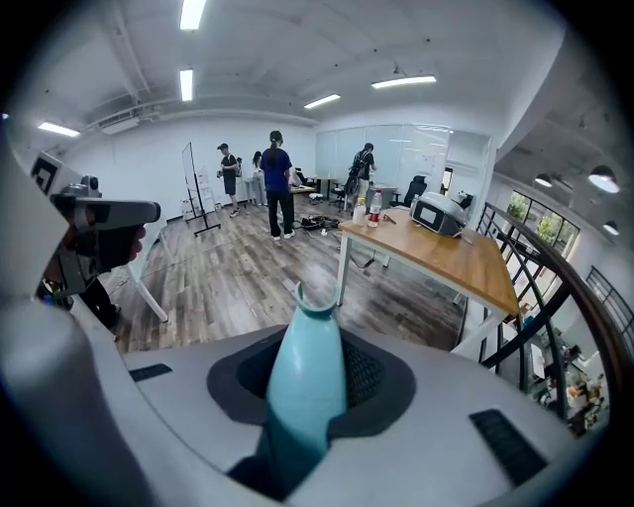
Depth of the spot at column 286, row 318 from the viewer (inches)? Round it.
47

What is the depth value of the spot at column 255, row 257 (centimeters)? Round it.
196

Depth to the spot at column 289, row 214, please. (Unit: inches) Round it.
89

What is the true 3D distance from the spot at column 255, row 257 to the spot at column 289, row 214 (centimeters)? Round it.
85

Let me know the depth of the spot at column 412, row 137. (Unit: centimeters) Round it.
275

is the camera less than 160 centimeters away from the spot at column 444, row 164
No.

